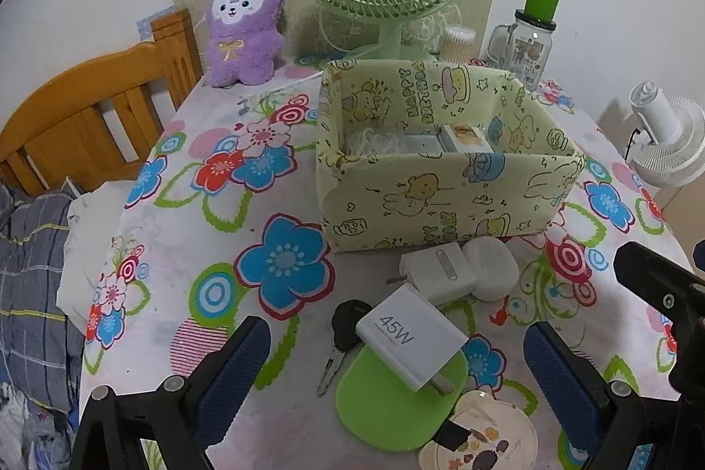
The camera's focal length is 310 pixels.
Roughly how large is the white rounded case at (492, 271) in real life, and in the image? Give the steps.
Physical size: about 5.4 cm
Endpoints: (486, 236), (498, 300)
Size in pixels = sqrt((498 - 486)^2 + (300 - 236)^2) = 65 px
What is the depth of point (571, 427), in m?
0.07
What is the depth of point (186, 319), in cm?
20.0
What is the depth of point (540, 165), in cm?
19.6
